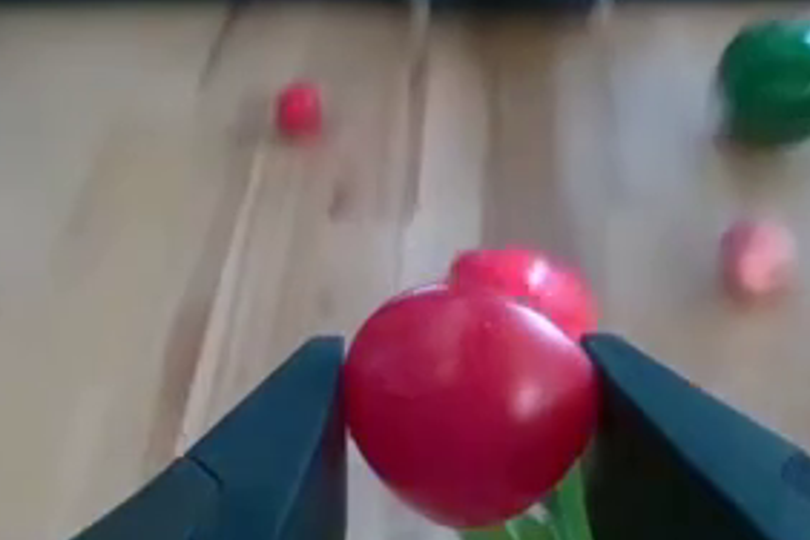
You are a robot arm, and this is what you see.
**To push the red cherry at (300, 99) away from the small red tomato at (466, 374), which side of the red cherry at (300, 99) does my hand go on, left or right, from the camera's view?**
Right

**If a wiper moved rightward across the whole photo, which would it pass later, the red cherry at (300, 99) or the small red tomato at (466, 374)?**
The small red tomato

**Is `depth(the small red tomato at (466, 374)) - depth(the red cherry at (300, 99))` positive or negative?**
Negative

